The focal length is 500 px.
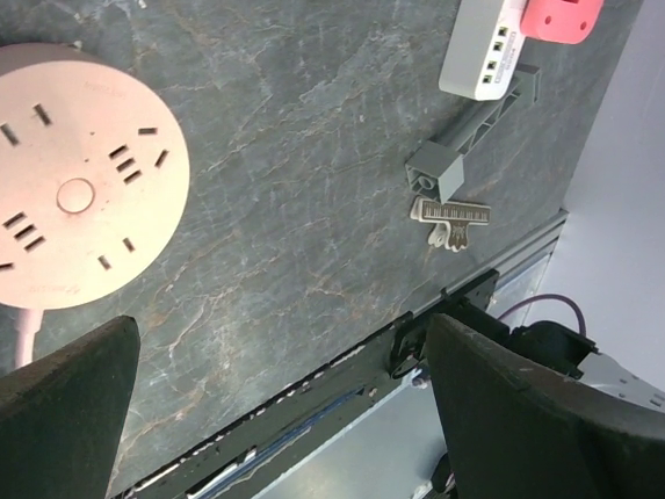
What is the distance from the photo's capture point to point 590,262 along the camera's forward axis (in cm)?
78.9

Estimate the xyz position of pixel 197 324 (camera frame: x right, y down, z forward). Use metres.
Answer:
(-0.085, 0.047, 0.307)

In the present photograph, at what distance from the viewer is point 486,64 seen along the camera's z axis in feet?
1.158

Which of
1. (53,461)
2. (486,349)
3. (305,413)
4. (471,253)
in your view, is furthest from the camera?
(471,253)

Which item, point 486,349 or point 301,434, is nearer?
point 486,349

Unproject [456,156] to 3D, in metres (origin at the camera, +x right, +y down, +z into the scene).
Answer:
(0.091, -0.070, 0.386)

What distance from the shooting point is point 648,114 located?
66.6 centimetres

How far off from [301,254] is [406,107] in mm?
128

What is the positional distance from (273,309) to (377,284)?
12.8cm

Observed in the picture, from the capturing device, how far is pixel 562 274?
0.828 m

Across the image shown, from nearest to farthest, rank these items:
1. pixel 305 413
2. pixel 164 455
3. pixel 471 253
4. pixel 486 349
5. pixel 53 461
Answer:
pixel 53 461 < pixel 486 349 < pixel 164 455 < pixel 305 413 < pixel 471 253

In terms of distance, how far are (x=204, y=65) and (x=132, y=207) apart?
0.254ft

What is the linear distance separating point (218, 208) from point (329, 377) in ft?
0.808

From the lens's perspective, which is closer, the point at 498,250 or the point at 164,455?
the point at 164,455

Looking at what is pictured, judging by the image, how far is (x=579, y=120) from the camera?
63.5cm

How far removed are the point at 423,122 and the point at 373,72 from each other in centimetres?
8.0

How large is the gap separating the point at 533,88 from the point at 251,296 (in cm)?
28.6

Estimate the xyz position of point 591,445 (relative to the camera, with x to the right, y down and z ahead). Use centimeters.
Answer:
(3.5, 2.7, 7.1)

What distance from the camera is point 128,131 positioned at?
18.7cm

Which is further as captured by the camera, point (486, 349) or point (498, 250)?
point (498, 250)

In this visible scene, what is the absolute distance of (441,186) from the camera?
0.387 m

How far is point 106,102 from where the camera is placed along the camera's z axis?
176 mm

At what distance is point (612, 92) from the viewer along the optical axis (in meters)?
0.681
